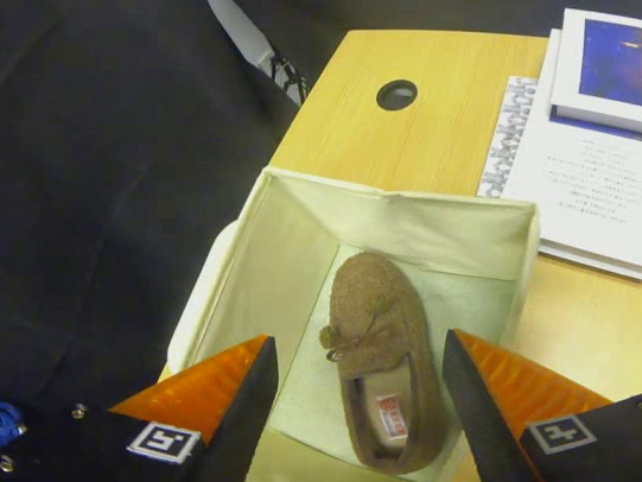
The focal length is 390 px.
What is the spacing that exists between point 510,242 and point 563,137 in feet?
0.458

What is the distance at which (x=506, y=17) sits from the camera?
1.433ft

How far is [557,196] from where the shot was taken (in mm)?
271

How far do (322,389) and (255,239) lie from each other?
189 millimetres

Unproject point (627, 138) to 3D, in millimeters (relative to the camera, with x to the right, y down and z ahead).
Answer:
(264, -92, 249)

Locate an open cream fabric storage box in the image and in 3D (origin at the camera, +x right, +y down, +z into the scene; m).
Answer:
(407, 213), at (0.057, -0.021, 0.253)

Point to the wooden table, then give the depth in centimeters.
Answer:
(633, 337), 25.8 centimeters

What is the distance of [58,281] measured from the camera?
2.193 ft

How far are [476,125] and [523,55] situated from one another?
15.8cm

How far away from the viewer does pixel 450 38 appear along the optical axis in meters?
0.489

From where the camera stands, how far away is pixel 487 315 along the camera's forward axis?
1.062 ft

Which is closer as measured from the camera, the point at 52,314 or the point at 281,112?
the point at 52,314

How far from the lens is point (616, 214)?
241mm

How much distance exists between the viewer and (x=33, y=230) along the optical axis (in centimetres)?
59.5

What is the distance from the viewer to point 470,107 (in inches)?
16.94

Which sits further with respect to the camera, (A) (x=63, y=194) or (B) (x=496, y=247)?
(A) (x=63, y=194)

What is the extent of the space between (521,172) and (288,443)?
36.2 centimetres

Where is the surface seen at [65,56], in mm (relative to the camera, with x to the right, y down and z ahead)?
(-466, -343, 504)

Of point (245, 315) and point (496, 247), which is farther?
point (245, 315)
